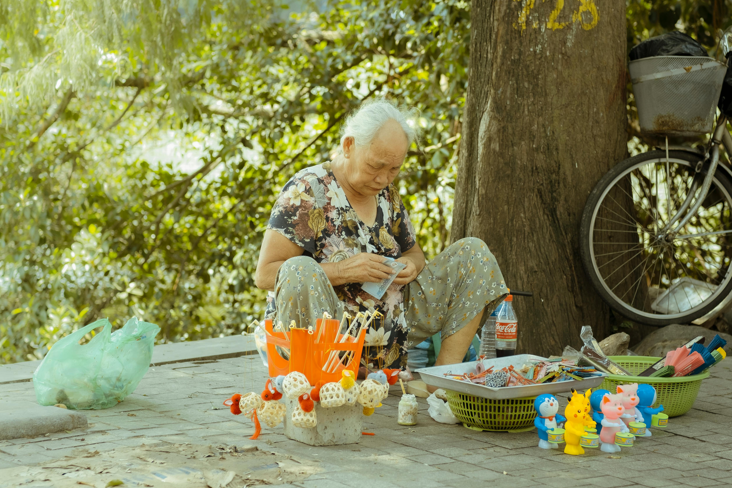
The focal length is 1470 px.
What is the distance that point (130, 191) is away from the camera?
43.5 ft

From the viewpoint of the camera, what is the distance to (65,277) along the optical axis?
12511mm

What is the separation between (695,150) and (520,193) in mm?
1118

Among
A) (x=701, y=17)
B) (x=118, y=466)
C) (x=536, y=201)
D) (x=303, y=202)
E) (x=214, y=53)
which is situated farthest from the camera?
(x=214, y=53)

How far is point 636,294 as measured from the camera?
7.80m

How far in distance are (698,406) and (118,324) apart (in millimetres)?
8107

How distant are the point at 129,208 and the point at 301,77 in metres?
1.88

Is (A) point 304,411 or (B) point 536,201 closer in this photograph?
(A) point 304,411

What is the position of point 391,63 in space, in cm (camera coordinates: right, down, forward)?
(22, -157, 1279)

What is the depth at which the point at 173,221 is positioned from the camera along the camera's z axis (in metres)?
12.9

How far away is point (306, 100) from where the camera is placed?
503 inches

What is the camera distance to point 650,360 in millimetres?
6073

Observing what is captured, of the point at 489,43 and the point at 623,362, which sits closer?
the point at 623,362

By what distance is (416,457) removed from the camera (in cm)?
438

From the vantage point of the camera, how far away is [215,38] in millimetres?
13157

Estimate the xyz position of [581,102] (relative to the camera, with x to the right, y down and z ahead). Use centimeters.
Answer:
(108, -71, 736)

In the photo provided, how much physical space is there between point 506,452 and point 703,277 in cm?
666

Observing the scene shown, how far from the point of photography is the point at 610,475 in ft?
13.3

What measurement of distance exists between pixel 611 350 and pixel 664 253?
1485 millimetres

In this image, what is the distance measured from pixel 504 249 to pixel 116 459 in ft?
11.5

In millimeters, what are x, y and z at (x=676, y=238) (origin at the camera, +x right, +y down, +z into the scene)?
(1630, -29, 7689)

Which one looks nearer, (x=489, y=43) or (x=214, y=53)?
(x=489, y=43)

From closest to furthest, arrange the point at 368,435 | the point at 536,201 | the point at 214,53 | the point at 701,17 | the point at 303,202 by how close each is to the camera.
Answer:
the point at 368,435 < the point at 303,202 < the point at 536,201 < the point at 701,17 < the point at 214,53
